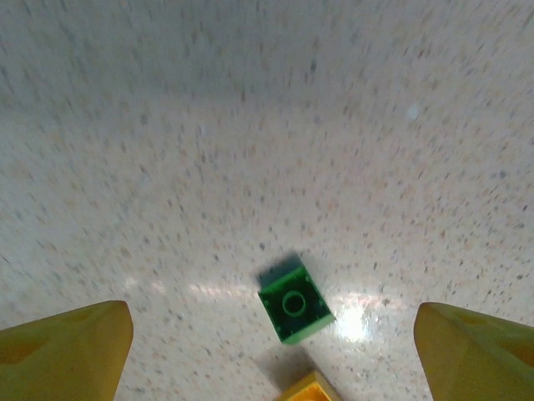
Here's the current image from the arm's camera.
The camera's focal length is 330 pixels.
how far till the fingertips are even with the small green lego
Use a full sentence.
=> The gripper's remaining advance to be level with the small green lego is 6.8 cm.
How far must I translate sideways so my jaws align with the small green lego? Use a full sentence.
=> Measured sideways from the fingers, the position of the small green lego is 1.5 cm right.
